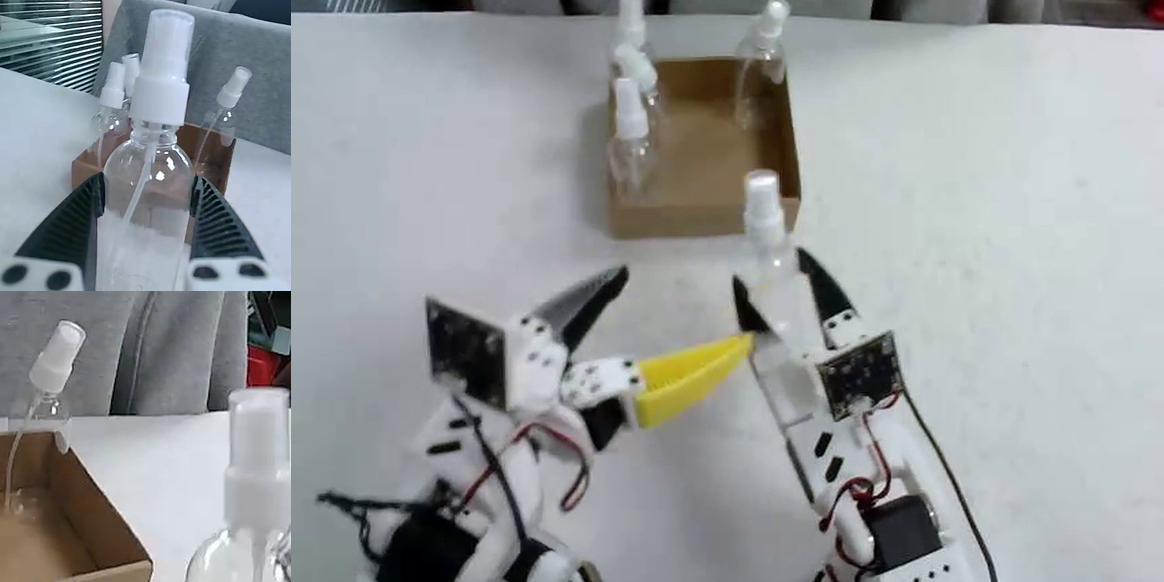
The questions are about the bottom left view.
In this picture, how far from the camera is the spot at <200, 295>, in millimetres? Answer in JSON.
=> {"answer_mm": 568}
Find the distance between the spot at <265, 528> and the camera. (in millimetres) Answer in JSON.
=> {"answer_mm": 186}
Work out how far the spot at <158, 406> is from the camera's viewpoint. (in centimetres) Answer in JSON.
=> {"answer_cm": 62.0}
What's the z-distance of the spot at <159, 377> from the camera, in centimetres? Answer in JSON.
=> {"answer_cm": 60.7}
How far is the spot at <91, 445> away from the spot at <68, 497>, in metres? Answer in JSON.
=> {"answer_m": 0.121}
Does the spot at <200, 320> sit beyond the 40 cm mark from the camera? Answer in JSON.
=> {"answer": true}
